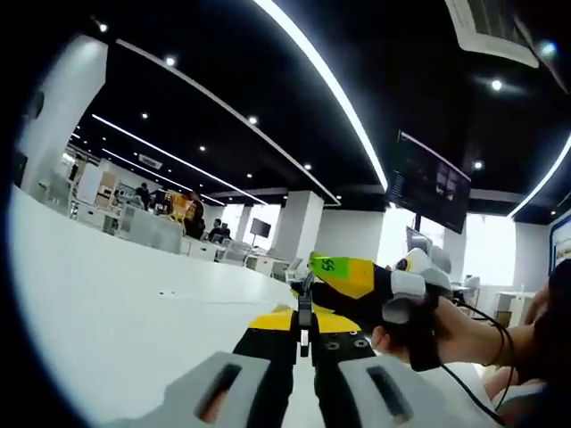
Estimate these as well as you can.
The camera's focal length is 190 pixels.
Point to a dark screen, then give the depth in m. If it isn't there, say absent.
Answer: [428, 183], 0.8 m
